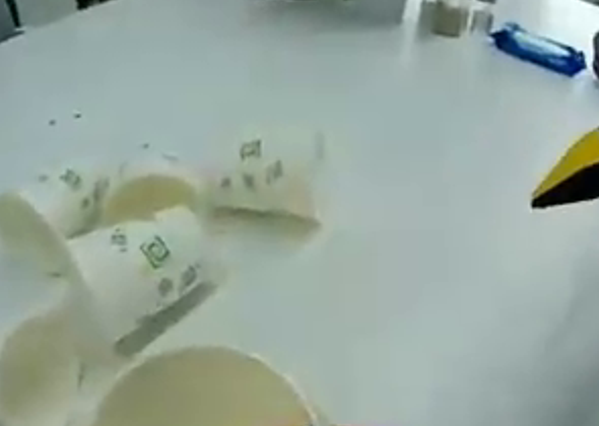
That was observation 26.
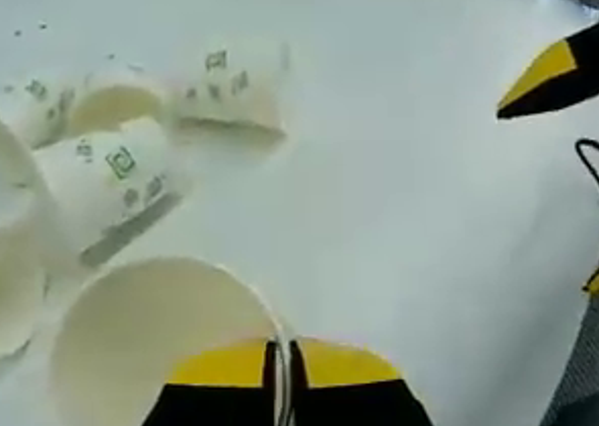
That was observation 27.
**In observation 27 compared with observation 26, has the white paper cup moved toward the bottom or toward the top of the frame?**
Toward the top.

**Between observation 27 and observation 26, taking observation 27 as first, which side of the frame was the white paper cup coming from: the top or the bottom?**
The top.

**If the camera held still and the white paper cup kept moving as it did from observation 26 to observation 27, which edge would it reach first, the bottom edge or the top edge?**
The top edge.

